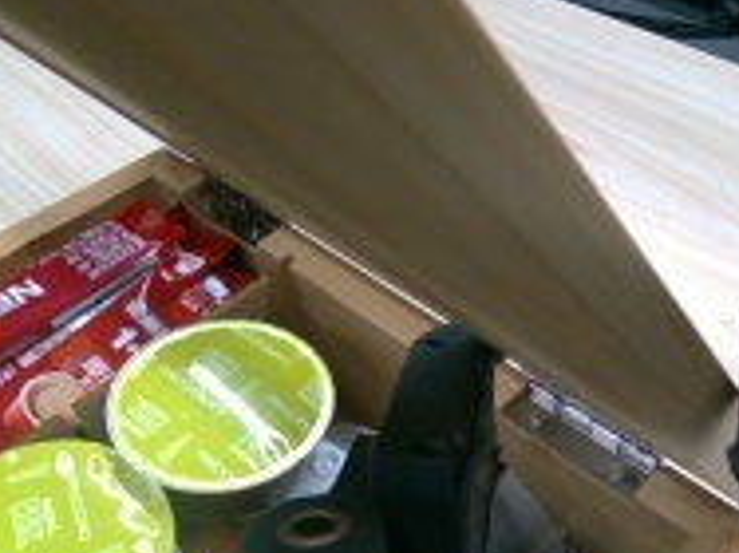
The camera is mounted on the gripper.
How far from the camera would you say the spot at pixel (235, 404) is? 22.0 cm
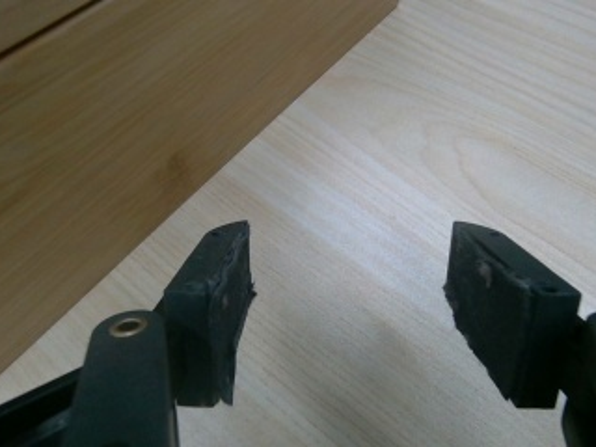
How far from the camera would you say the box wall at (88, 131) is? 9.8 cm
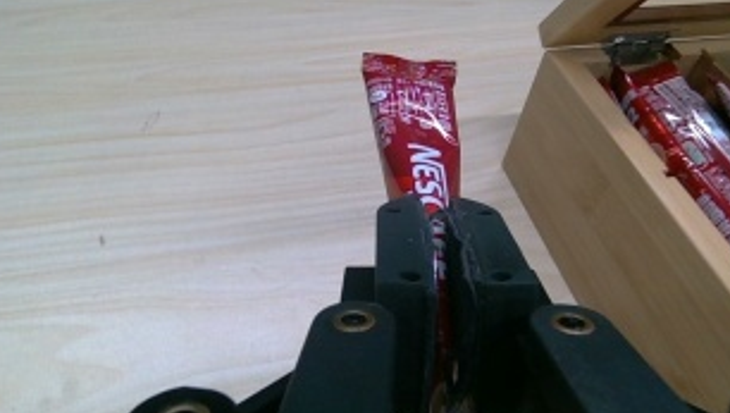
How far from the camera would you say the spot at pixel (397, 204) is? 9.9 cm
